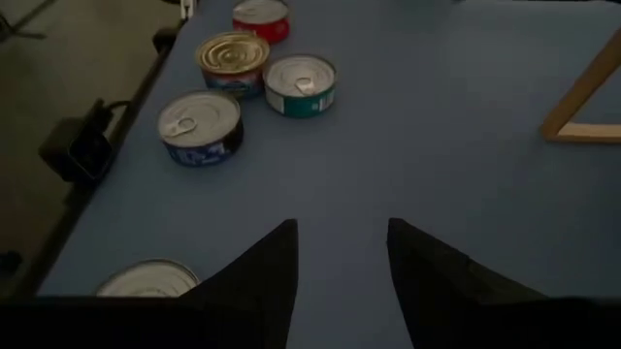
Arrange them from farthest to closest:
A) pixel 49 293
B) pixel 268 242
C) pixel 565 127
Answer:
pixel 565 127 > pixel 49 293 > pixel 268 242

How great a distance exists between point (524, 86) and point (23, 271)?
0.571 m

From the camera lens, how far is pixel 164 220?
285 millimetres

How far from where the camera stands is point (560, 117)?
0.333 meters

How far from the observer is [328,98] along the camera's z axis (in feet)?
1.192

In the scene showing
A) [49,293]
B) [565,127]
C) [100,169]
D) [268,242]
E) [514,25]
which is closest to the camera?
[268,242]

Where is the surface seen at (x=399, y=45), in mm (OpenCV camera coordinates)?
(127, -195, 467)

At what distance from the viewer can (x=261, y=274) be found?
6.6 centimetres

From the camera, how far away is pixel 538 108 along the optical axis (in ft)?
1.270

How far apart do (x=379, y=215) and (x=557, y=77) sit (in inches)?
13.64

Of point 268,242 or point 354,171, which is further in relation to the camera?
point 354,171

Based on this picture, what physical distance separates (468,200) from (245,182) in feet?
0.709

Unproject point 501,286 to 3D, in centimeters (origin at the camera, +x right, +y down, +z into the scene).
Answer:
(3.7, 2.1, 6.1)

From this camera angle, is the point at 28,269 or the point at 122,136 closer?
the point at 28,269

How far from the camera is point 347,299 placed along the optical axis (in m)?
0.247

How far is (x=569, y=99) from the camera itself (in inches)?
12.58

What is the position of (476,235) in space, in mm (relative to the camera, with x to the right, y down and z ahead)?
(146, 53, 282)

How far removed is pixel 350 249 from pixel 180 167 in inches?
7.44

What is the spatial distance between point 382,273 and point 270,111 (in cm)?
22.2

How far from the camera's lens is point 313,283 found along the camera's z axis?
254 mm

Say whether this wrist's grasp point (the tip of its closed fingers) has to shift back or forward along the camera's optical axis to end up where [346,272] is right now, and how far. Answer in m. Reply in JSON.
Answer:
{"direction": "forward", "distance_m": 0.150}

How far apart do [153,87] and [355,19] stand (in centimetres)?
32.4

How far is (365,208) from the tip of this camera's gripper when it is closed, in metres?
0.192

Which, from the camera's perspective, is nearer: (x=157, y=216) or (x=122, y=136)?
(x=157, y=216)

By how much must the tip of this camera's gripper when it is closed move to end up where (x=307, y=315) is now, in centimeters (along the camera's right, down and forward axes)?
(-1.5, 8.7, 13.0)

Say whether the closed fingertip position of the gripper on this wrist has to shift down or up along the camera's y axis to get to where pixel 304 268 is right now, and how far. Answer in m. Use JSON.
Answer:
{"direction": "down", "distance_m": 0.057}

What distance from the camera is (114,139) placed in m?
0.341
